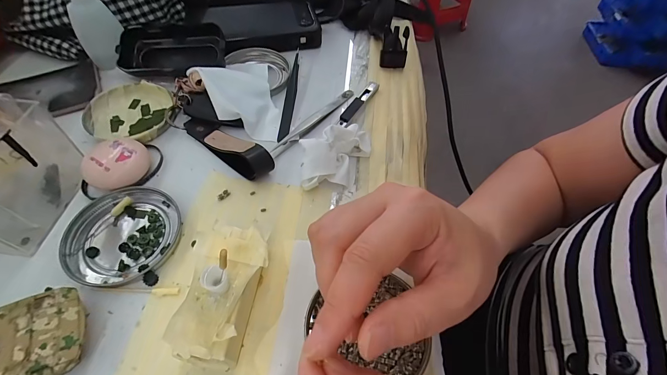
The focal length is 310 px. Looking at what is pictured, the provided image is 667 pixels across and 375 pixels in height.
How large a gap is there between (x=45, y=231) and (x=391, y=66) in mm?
355

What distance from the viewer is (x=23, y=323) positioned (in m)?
0.181

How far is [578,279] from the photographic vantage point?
0.202m

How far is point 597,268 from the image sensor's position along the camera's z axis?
0.194 metres

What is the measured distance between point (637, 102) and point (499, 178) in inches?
4.25

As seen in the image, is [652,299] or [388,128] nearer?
[652,299]

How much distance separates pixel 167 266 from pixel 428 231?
18.9 cm

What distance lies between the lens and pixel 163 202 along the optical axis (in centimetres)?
25.7

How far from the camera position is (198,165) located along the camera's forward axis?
28.1 cm

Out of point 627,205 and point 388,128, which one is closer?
point 627,205

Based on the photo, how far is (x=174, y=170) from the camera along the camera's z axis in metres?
0.278

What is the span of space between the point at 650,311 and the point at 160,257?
30.1 centimetres

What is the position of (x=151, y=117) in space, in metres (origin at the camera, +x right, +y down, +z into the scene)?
(-0.179, -0.068, 0.308)

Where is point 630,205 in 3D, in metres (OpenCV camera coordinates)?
(0.180, 0.011, 0.190)

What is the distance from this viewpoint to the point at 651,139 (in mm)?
205

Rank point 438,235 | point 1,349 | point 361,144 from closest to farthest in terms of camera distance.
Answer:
point 438,235 → point 1,349 → point 361,144

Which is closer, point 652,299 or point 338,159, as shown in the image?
point 652,299

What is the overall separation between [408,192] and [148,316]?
0.619ft

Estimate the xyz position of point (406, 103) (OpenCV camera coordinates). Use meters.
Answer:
(0.079, -0.090, 0.336)

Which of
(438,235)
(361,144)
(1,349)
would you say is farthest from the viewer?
(361,144)

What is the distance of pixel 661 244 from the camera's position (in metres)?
0.168

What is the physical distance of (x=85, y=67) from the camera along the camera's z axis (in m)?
0.335

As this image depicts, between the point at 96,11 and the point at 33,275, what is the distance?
25.6 centimetres
